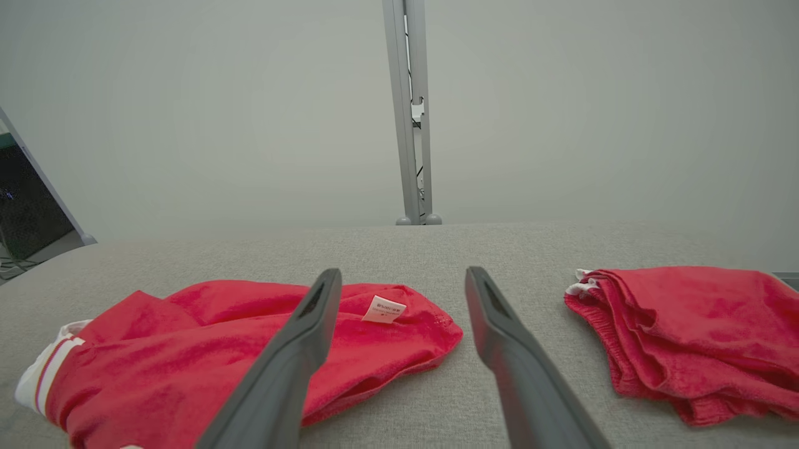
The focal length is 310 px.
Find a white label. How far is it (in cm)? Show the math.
Position in the image: (382, 308)
Endpoints: (368, 307), (397, 317)
Size in the image = √((397 − 368)² + (317 − 307)²) = 31 px
Physical size ≈ 2.5 cm
Depth = focal length × physical size ÷ size in the image = 310 × 2.5 ÷ 31 = 25.0 cm
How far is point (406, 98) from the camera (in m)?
0.623
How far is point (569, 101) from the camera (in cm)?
58.7
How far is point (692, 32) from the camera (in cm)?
49.9
